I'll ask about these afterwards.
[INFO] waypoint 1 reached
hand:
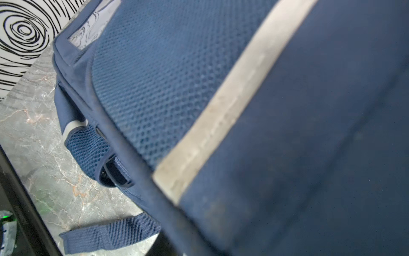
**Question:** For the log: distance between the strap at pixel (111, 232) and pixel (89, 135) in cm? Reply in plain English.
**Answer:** Going straight from the strap at pixel (111, 232) to pixel (89, 135) covers 10.3 cm.

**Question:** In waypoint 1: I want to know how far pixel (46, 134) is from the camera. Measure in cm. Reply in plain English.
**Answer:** Measured from the camera, pixel (46, 134) is 23.5 cm away.

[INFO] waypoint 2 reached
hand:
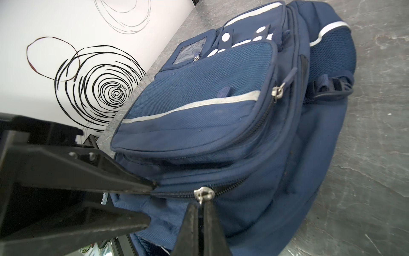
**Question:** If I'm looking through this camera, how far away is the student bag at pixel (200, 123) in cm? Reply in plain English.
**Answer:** Looking through the camera, the student bag at pixel (200, 123) is about 12.7 cm away.

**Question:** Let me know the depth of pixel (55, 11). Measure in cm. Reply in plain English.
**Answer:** The range from the camera to pixel (55, 11) is 41.4 cm.

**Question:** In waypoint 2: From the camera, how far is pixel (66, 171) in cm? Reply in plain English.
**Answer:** The range from the camera to pixel (66, 171) is 9.0 cm.

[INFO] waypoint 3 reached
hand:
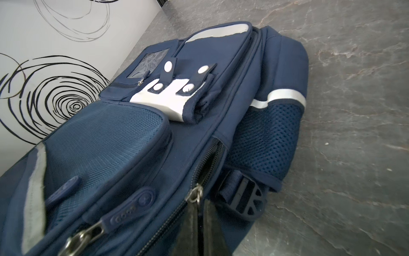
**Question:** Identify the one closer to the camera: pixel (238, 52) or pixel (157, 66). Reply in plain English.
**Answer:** Of pixel (238, 52) and pixel (157, 66), nearest the camera position is pixel (238, 52).

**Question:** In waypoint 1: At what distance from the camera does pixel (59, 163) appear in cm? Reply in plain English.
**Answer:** From the lens, pixel (59, 163) is about 21.1 cm away.

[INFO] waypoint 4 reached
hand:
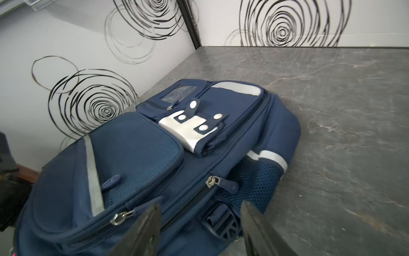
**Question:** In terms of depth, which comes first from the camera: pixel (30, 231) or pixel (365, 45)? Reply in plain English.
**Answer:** Looking at pixel (30, 231) and pixel (365, 45), what sits nearer the lens is pixel (30, 231).

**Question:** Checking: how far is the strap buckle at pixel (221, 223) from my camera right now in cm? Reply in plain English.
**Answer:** From the lens, the strap buckle at pixel (221, 223) is about 15.1 cm away.

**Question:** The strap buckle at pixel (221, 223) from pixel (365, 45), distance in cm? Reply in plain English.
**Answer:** The distance separating the strap buckle at pixel (221, 223) and pixel (365, 45) is roughly 49.2 cm.

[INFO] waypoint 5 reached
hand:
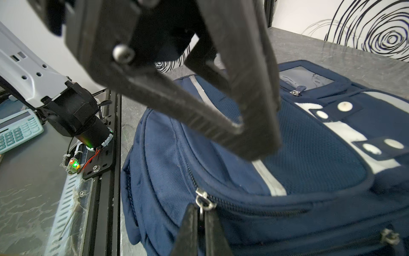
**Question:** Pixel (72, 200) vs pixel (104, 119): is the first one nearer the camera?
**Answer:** yep

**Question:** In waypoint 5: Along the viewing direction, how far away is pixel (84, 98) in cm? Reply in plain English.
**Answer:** Looking through the camera, pixel (84, 98) is about 30.5 cm away.

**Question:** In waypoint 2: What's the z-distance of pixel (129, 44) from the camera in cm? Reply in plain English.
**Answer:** The z-distance from the camera to pixel (129, 44) is 56.3 cm.

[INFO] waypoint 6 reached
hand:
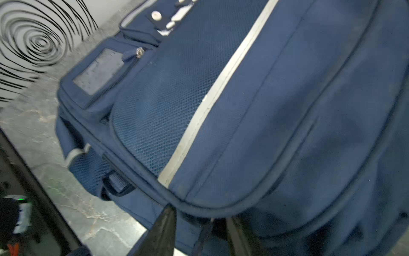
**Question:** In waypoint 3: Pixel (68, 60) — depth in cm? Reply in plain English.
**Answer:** The depth of pixel (68, 60) is 48.6 cm.

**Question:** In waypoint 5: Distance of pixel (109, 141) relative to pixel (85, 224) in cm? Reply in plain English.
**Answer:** A straight line from pixel (85, 224) to pixel (109, 141) would be 17.9 cm long.

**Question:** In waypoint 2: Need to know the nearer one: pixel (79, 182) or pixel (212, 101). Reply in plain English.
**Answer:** Of pixel (212, 101) and pixel (79, 182), the one nearer the lens is pixel (79, 182).

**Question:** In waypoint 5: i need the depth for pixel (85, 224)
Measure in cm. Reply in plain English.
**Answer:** The z-distance from the camera to pixel (85, 224) is 25.9 cm.

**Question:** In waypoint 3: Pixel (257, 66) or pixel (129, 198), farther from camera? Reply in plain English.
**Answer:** Measured from the camera, the farther of pixel (257, 66) and pixel (129, 198) is pixel (257, 66).

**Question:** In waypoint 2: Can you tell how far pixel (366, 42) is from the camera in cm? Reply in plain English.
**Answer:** From the lens, pixel (366, 42) is about 22.5 cm away.

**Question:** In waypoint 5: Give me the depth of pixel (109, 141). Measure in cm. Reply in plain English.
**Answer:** The depth of pixel (109, 141) is 37.8 cm.

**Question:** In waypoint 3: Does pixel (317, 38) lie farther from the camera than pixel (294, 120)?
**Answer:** yep

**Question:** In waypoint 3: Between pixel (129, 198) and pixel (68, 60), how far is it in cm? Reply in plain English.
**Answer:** From pixel (68, 60) to pixel (129, 198) it is 62.2 cm.

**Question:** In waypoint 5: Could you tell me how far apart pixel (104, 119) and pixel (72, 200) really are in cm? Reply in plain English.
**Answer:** The distance of pixel (104, 119) from pixel (72, 200) is about 21.7 cm.

